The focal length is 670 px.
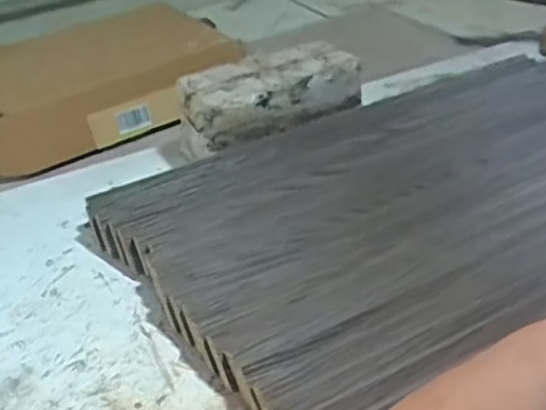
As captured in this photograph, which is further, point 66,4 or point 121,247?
point 66,4

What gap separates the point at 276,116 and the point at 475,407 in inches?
23.68

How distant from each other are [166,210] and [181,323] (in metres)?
0.152

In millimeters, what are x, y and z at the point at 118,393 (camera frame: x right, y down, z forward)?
(-132, 161, 569)

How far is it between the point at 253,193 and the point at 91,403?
0.291 metres

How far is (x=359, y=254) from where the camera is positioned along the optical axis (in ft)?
2.107

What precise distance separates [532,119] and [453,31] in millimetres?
440

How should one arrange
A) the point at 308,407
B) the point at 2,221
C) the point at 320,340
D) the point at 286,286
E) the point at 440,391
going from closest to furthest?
the point at 440,391 → the point at 308,407 → the point at 320,340 → the point at 286,286 → the point at 2,221

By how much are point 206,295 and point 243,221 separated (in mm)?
119

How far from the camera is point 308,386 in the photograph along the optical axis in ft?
1.689

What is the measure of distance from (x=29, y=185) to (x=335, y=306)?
1.589ft

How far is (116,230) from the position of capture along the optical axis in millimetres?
706

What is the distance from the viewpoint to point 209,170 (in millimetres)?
774

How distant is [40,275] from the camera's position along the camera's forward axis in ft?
2.327

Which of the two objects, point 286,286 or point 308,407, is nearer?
point 308,407

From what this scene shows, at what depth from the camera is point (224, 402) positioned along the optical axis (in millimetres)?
555

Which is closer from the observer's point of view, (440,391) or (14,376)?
(440,391)

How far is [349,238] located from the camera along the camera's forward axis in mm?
663

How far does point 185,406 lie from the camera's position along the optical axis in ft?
1.811

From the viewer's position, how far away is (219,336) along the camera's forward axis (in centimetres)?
56.3

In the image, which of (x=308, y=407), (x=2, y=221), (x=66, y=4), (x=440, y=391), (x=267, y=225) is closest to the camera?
(x=440, y=391)

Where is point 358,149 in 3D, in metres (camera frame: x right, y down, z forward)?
(0.101, -0.065, 0.797)

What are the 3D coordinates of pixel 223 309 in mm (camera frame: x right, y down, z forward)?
(-44, 92, 590)
